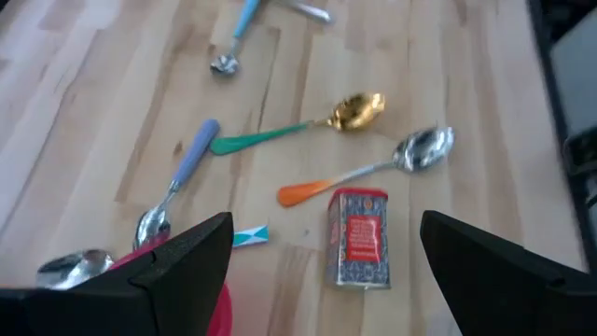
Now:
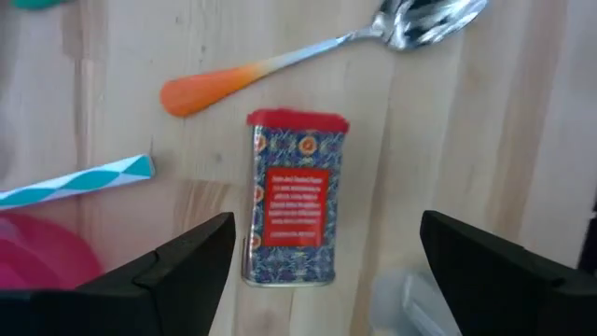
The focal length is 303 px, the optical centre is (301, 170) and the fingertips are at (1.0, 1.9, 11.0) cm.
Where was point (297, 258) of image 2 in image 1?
[367, 269]
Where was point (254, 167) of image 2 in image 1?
[340, 214]
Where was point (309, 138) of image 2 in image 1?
[368, 199]
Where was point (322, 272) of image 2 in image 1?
[382, 278]
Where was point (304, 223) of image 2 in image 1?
[369, 246]
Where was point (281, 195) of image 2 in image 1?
[355, 230]
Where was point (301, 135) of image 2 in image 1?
[363, 198]
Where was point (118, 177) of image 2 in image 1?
[250, 238]
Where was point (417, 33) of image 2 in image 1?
[418, 160]
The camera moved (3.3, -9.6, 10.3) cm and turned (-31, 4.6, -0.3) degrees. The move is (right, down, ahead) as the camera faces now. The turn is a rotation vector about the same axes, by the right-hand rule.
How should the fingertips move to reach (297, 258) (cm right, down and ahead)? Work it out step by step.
Match in image 1: (367, 269)
Lens distortion: small
Without the rotation = (367, 269) rotated by (31, -4.6, 0.3) degrees = (340, 101)
Parallax in y = 101 - 258 = -157 px
Pixels from centre = 101 - 170 = -69 px
Depth = (focal length * move down - pixels from centre * move ahead) / parallax = (303 * (-9.6) - (-69) * 10.3) / (-157) = (-2908.8 - (-710.7)) / (-157) = -2198.1 / (-157) = 14.0 cm
Right of the camera = (x - centre x) * depth / focal length = (297 - 301) * 14.0 / 303 = -0.2 cm
Down from the camera = (y - centre y) * depth / focal length = (258 - 170) * 14.0 / 303 = 4.1 cm
Offset = (right, down, depth) - fingertips = (-0.2, 4.1, 14.0) - (1.0, 1.9, 11.0) = (-1.2, 2.2, 3.0) cm
Between the fingers? no
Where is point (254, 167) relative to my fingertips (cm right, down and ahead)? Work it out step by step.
Match in image 1: (340, 214)
Lens distortion: small
Without the rotation = (340, 214) rotated by (31, -4.6, 0.3) degrees = (317, 43)
Parallax in y = 43 - 167 = -124 px
Pixels from centre = 43 - 170 = -127 px
Depth = (focal length * move down - pixels from centre * move ahead) / parallax = (303 * (-9.6) - (-127) * 10.3) / (-124) = (-2908.8 - (-1308.1)) / (-124) = -1600.7 / (-124) = 12.9 cm
Right of the camera = (x - centre x) * depth / focal length = (254 - 301) * 12.9 / 303 = -2.0 cm
Down from the camera = (y - centre y) * depth / focal length = (167 - 170) * 12.9 / 303 = -0.1 cm
Offset = (right, down, depth) - fingertips = (-2.0, -0.1, 12.9) - (1.0, 1.9, 11.0) = (-3.0, -2.0, 1.9) cm
Between the fingers? no
